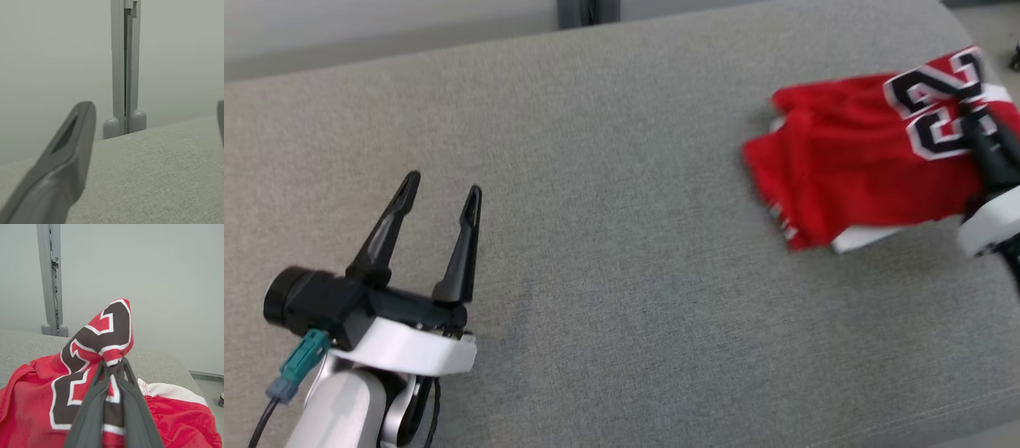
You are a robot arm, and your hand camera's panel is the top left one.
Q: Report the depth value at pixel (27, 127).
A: ~26.2 in.
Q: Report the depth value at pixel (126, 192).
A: ~12.4 in.
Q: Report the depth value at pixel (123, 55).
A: ~26.7 in.
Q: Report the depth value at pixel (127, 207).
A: ~11.7 in.
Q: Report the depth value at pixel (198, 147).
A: ~15.0 in.
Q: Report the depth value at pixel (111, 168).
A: ~14.1 in.
